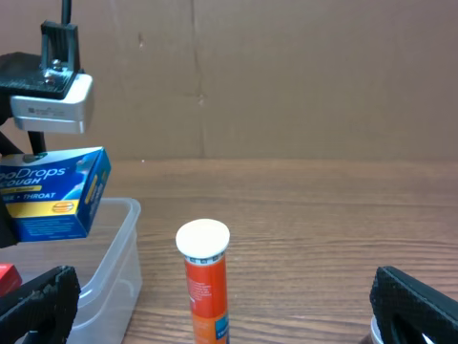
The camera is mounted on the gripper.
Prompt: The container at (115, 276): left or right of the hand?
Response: left

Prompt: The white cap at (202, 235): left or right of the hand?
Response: left

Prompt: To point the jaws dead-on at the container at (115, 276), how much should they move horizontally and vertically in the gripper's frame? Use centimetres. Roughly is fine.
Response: left: 8 centimetres, down: 11 centimetres

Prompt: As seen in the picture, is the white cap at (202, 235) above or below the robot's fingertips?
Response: above

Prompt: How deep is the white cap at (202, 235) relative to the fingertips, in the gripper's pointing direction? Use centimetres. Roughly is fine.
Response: 9 centimetres

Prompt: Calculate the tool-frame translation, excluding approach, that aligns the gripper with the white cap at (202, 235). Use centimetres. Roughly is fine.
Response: left: 1 centimetre; down: 5 centimetres

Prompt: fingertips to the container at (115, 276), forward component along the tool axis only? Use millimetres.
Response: 117 millimetres

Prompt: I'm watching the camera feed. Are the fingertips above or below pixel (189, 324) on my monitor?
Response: above

